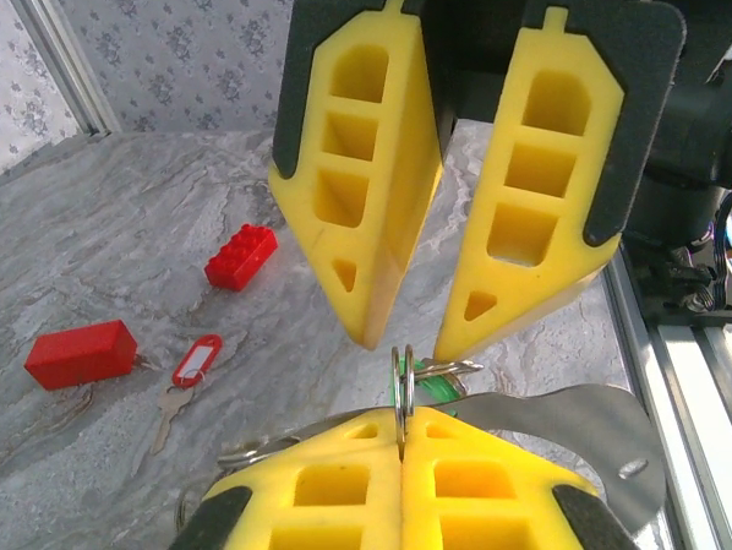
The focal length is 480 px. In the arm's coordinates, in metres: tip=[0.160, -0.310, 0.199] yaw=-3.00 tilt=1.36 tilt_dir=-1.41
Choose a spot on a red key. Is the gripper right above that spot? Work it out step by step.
Red key: pixel (196, 363)
Going straight down, the gripper lands: below the picture
Offset right in the picture ≈ -0.165 m
Offset up in the picture ≈ 0.174 m
Picture right, in the arm's axes = (cos(yaw), sin(yaw)) = (cos(-3.00), sin(-3.00)) = (-0.990, -0.141)
Picture up, in the arm's axes = (-sin(yaw), cos(yaw)) = (0.141, -0.990)
Move = offset right * picture right + offset up * picture up = -0.165 * (-0.990, -0.141) + 0.174 * (0.141, -0.990) = (0.188, -0.149) m
Target = tip + move = (0.160, -0.310) + (0.188, -0.149) = (0.348, -0.459) m
Distance to move = sqrt(0.188^2 + (-0.149)^2) = 0.240 m
Lined up (within 0.02 m)? 0.240 >= 0.02, so no
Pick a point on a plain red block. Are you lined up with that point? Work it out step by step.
Plain red block: pixel (81, 353)
Going straight down, the gripper lands: below the picture
Offset right in the picture ≈ -0.235 m
Offset up in the picture ≈ 0.165 m
Picture right, in the arm's axes = (cos(yaw), sin(yaw)) = (cos(-3.00), sin(-3.00)) = (-0.990, -0.141)
Picture up, in the arm's axes = (-sin(yaw), cos(yaw)) = (0.141, -0.990)
Move = offset right * picture right + offset up * picture up = -0.235 * (-0.990, -0.141) + 0.165 * (0.141, -0.990) = (0.256, -0.130) m
Target = tip + move = (0.160, -0.310) + (0.256, -0.130) = (0.416, -0.440) m
Distance to move = sqrt(0.256^2 + (-0.130)^2) = 0.287 m
Lined up (within 0.02 m)? 0.287 >= 0.02, so no
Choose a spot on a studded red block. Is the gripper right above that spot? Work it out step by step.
Studded red block: pixel (241, 256)
Going straight down, the gripper lands: below the picture
Offset right in the picture ≈ -0.149 m
Offset up in the picture ≈ 0.270 m
Picture right, in the arm's axes = (cos(yaw), sin(yaw)) = (cos(-3.00), sin(-3.00)) = (-0.990, -0.141)
Picture up, in the arm's axes = (-sin(yaw), cos(yaw)) = (0.141, -0.990)
Move = offset right * picture right + offset up * picture up = -0.149 * (-0.990, -0.141) + 0.270 * (0.141, -0.990) = (0.186, -0.246) m
Target = tip + move = (0.160, -0.310) + (0.186, -0.246) = (0.346, -0.556) m
Distance to move = sqrt(0.186^2 + (-0.246)^2) = 0.308 m
Lined up (within 0.02 m)? 0.308 >= 0.02, so no
